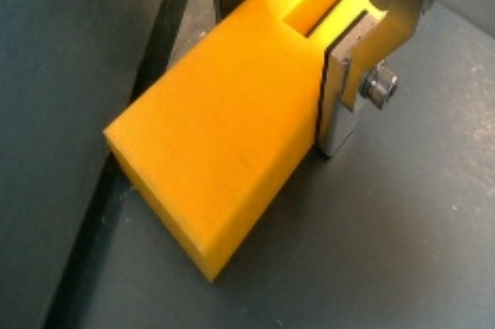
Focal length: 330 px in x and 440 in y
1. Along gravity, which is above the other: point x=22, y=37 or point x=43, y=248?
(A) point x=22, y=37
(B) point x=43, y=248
A
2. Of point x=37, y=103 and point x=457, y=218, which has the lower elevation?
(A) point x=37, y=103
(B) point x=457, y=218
B
